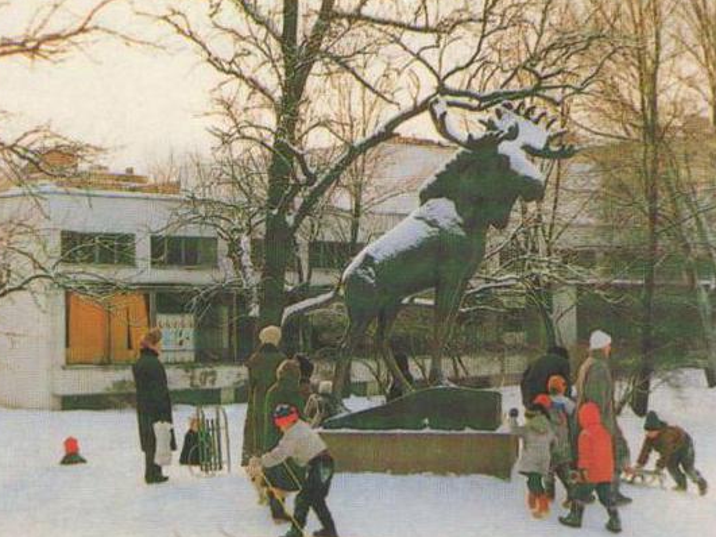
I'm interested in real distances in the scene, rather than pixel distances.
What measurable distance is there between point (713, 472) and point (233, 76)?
8.06m

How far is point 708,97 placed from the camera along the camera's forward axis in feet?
67.5

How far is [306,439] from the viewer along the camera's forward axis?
794cm

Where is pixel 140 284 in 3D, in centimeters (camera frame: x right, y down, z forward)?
(-456, 33, 2140)

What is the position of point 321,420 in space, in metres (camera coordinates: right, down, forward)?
(-0.39, 1.62, 10.81)

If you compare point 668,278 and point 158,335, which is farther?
point 668,278

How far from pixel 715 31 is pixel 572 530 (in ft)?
45.9

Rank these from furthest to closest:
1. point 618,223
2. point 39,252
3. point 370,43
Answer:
point 618,223
point 39,252
point 370,43

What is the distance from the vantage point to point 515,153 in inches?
418

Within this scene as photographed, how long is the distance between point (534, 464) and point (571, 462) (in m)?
0.54

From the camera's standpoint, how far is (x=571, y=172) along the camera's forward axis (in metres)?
22.4

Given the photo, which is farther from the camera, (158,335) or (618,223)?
(618,223)

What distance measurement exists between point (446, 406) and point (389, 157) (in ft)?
48.4

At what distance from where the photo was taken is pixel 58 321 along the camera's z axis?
69.8ft

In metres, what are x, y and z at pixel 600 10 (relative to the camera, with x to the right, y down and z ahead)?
(4.34, -4.62, 18.02)

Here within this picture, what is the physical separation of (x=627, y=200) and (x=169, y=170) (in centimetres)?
1167

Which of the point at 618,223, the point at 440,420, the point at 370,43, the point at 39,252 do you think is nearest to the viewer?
the point at 440,420

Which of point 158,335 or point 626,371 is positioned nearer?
point 158,335

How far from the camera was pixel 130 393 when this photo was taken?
22.0 m

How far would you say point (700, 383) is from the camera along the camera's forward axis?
2206 cm

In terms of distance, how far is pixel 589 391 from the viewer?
8831 millimetres

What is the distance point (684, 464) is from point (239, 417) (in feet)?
37.9

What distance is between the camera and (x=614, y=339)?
76.3 ft
